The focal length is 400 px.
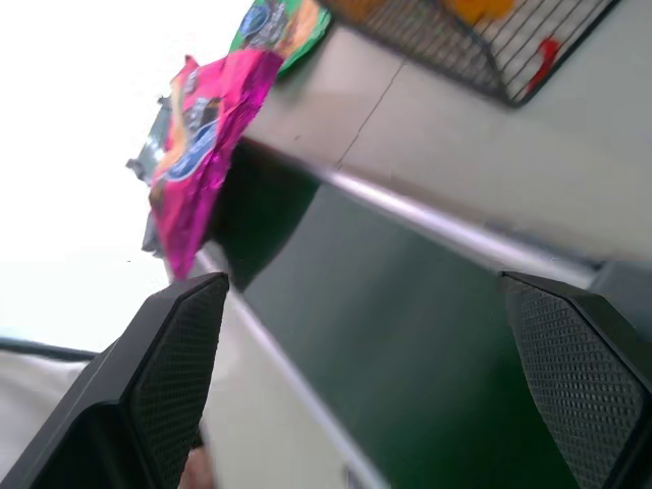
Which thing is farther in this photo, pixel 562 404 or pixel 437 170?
pixel 437 170

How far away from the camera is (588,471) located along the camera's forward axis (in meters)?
0.067

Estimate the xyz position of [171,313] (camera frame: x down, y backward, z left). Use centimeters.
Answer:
(1.2, -7.3, 2.8)

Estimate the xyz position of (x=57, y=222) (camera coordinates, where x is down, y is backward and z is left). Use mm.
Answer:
(-52, -828, 556)

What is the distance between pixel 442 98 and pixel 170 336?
0.810 ft

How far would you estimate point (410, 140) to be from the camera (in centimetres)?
27.2

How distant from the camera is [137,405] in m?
0.059

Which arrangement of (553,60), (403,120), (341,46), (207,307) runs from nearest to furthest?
(207,307), (553,60), (403,120), (341,46)

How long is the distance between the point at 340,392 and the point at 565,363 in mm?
90

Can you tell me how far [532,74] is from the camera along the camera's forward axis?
219 mm

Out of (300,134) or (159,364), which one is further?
(300,134)

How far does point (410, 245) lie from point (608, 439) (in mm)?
94

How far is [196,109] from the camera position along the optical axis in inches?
10.46

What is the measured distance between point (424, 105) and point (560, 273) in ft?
0.623

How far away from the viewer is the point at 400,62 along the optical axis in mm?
307

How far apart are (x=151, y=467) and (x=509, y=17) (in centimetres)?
29.1

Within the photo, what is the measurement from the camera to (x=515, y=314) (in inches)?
3.66

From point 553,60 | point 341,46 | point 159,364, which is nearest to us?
point 159,364

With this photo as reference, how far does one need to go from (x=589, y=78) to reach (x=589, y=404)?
0.625 feet

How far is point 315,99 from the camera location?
1.267 feet

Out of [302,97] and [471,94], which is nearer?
[471,94]

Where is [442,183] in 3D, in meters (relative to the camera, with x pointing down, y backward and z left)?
(-0.038, -0.237, -0.070)

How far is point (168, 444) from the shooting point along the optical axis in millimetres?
67
